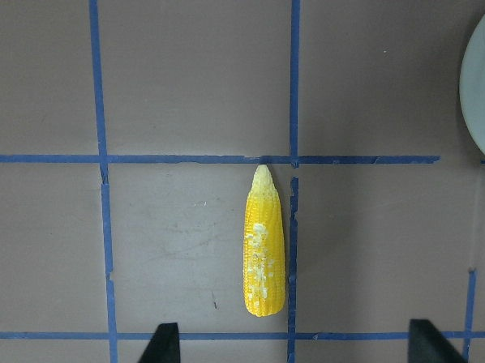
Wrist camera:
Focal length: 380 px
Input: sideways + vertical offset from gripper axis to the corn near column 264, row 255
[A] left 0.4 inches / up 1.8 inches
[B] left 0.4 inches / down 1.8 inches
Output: [B]
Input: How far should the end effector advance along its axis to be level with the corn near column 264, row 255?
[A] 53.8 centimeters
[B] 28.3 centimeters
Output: [B]
